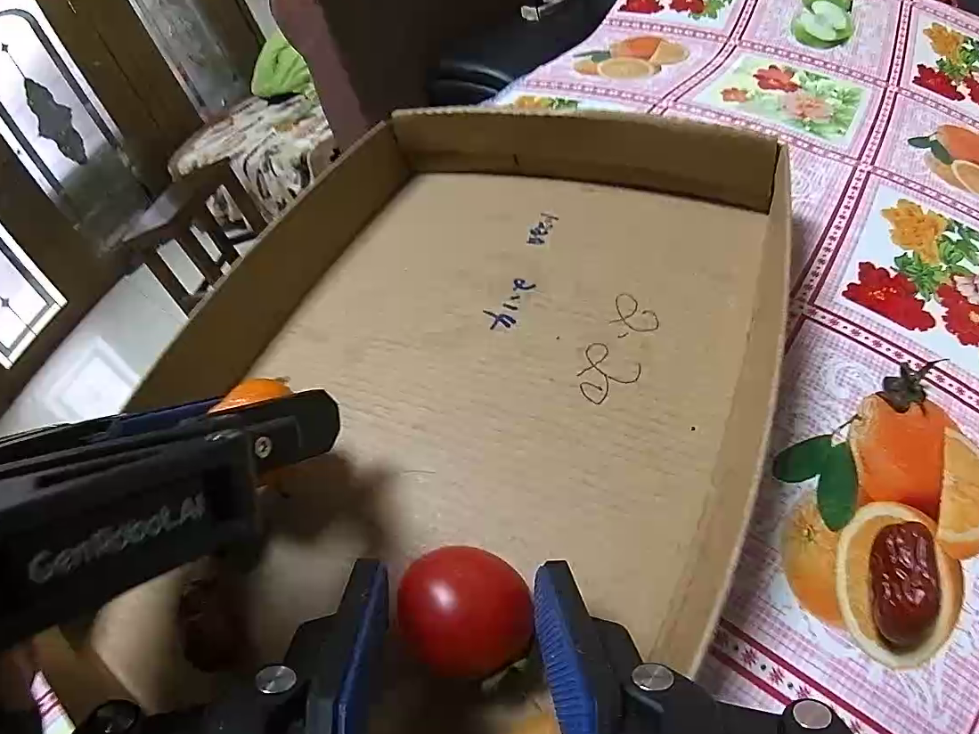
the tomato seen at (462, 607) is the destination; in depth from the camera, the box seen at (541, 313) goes closer
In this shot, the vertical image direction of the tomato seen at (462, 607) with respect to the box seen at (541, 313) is down.
